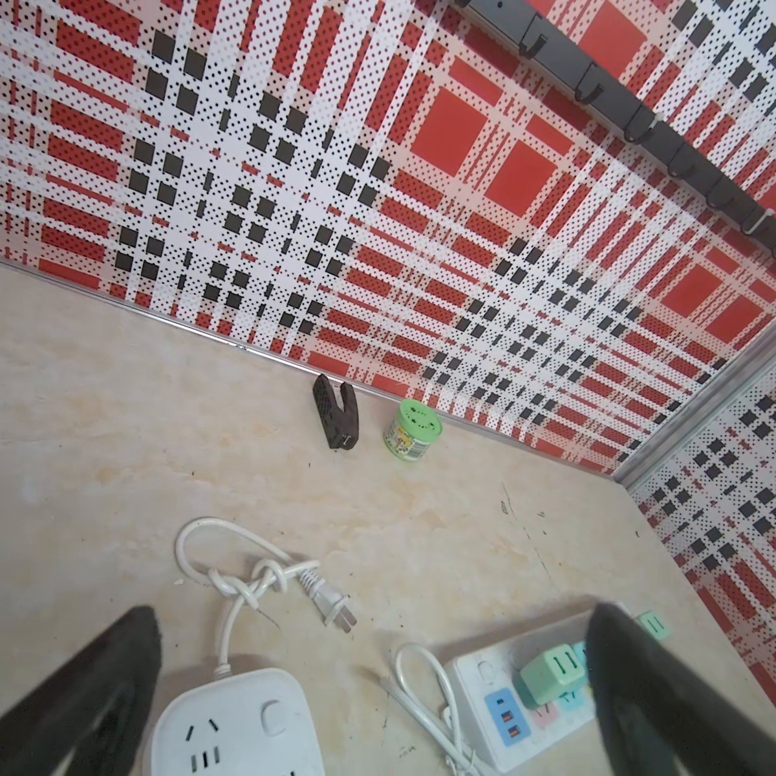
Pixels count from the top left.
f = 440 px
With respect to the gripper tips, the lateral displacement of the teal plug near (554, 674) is 15 centimeters to the right.
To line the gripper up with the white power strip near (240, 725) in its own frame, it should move 8 centimeters to the left and 21 centimeters down.
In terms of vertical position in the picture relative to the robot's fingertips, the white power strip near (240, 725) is further down.
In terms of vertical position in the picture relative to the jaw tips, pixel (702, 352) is further up.
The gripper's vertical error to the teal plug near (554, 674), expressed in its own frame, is 27 centimeters down.
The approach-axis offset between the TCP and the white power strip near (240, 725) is 9 centimeters.
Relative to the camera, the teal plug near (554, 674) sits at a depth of 36 centimeters.
